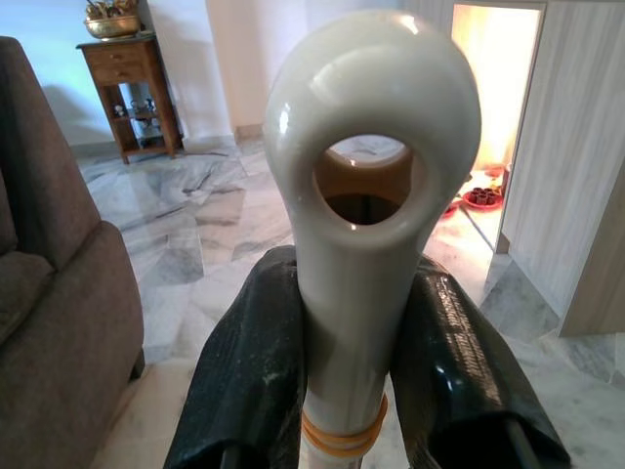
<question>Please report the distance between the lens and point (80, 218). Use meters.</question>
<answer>~0.816 meters</answer>
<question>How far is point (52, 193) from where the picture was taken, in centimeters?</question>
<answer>~79.1 centimeters</answer>
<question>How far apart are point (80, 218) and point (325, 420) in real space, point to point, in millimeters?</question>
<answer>~875 millimeters</answer>
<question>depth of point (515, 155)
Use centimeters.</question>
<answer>~116.6 centimeters</answer>
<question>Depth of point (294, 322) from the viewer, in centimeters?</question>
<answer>~6.8 centimeters</answer>
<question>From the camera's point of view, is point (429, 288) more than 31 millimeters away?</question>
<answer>yes</answer>
